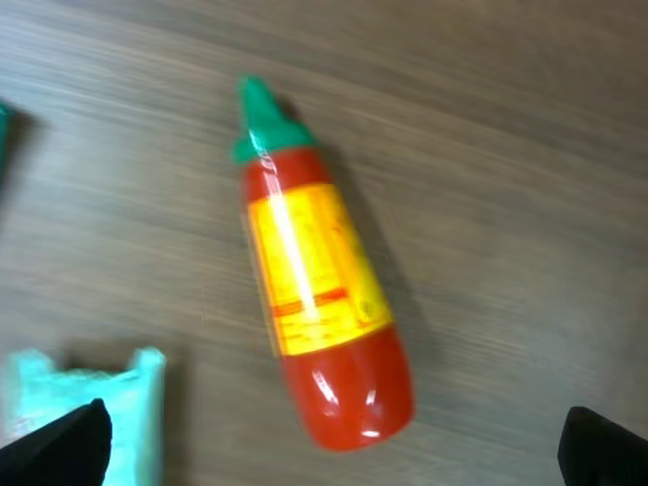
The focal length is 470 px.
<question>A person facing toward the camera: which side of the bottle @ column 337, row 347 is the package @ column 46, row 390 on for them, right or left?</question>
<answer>right</answer>
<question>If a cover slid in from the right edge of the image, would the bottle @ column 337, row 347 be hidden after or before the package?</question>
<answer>before</answer>
